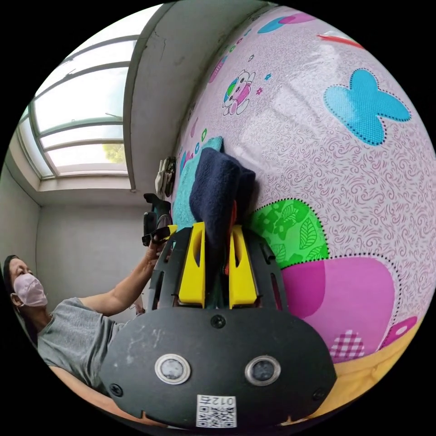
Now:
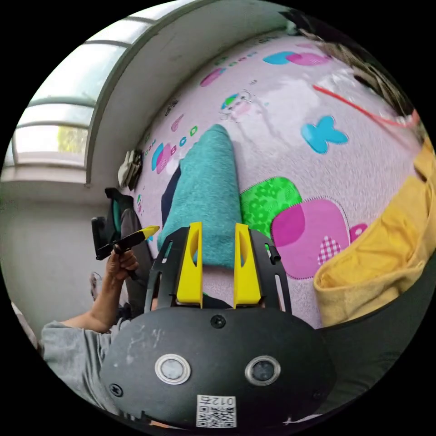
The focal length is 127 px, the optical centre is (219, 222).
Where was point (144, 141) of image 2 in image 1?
[176, 148]
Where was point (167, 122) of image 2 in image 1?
[188, 128]
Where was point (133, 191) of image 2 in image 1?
[170, 197]
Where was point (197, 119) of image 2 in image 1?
[207, 119]
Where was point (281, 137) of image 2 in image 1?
[294, 120]
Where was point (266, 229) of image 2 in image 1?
hidden
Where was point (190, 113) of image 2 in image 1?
[202, 114]
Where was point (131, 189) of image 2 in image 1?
[168, 196]
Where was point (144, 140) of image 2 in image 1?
[176, 147]
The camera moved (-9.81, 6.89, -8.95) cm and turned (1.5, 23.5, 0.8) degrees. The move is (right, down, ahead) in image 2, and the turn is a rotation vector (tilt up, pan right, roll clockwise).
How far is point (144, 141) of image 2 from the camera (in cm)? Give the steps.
In image 1: (176, 148)
Lens distortion: too large to triangulate
Depth ≈ 80.8 cm
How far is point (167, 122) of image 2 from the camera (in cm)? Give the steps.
In image 1: (188, 128)
Lens distortion: too large to triangulate
Depth ≈ 57.2 cm
